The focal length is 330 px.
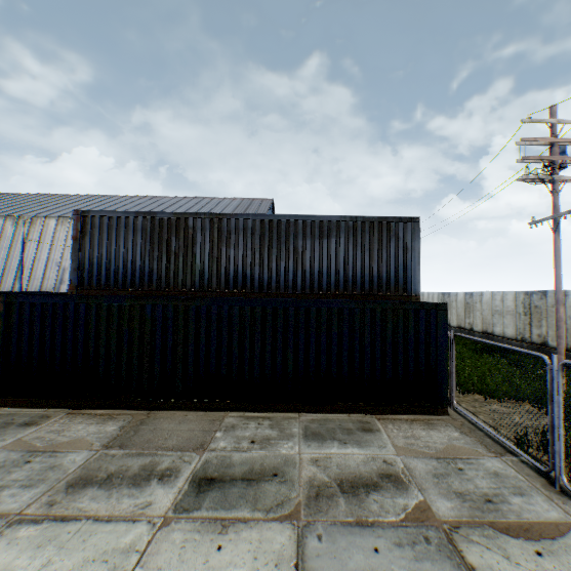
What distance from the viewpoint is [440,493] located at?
527 centimetres

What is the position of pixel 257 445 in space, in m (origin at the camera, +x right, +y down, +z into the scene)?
(-0.55, 3.32, 7.00)

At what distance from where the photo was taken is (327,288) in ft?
37.6

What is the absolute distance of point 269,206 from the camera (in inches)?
1723

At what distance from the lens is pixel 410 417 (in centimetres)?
852

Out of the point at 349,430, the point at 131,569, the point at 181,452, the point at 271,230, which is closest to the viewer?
the point at 131,569

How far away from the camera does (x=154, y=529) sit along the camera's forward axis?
457 cm

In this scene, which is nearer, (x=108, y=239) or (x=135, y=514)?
(x=135, y=514)

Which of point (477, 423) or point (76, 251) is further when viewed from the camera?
point (76, 251)

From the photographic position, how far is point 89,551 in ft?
13.9

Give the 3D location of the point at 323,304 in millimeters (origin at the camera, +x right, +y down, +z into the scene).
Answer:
(1062, 506, 8911)

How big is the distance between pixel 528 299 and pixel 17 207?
53.6 meters

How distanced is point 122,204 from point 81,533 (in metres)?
46.0

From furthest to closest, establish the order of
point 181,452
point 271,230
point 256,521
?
point 271,230 > point 181,452 > point 256,521

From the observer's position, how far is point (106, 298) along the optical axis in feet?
30.2

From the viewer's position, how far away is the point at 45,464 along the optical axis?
20.6 ft

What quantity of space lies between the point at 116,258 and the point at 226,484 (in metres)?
9.04

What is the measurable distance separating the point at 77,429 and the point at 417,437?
25.4ft

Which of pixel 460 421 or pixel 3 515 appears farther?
pixel 460 421

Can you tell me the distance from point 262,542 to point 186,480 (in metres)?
2.00

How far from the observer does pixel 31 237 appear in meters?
37.7

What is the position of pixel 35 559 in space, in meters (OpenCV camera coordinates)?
(-2.92, 3.20, 4.12)

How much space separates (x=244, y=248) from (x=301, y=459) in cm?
724
